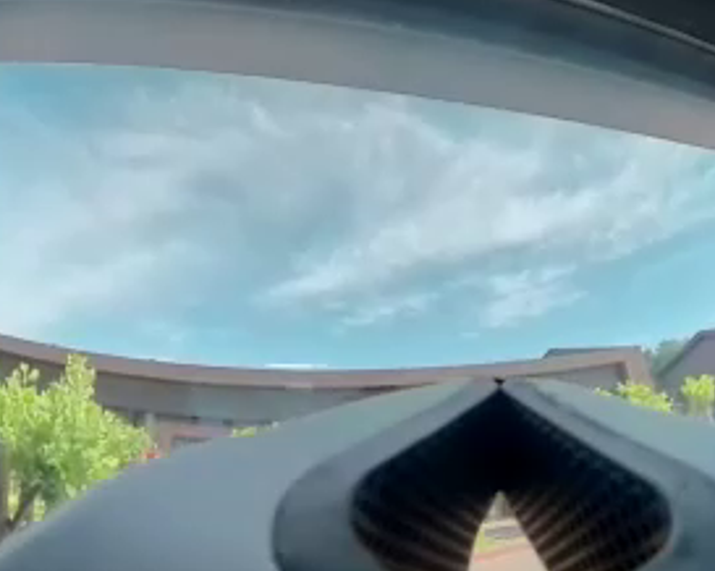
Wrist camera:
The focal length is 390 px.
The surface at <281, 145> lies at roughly 51.1 centimetres from the camera.
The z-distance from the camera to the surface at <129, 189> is 53.2 centimetres.
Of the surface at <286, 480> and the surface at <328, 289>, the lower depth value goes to the surface at <286, 480>.
